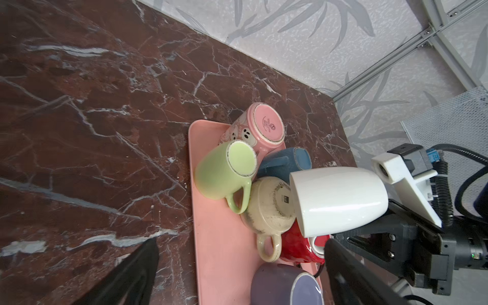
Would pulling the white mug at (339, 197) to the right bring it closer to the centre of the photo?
No
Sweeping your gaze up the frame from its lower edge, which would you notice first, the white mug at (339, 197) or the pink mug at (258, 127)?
The white mug
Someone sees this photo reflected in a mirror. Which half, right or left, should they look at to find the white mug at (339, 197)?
Left
